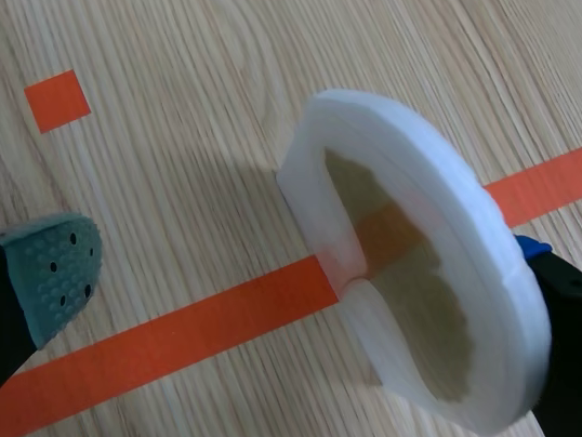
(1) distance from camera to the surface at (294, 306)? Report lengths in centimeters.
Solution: 15.9 cm
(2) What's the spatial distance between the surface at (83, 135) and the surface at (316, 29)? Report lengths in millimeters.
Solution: 104 mm
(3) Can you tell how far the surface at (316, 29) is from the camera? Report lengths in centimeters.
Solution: 18.1 cm
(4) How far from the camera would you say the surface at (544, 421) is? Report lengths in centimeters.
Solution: 8.1 cm
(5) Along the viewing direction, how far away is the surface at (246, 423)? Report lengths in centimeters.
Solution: 15.0 cm
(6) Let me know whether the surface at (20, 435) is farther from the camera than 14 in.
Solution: nope
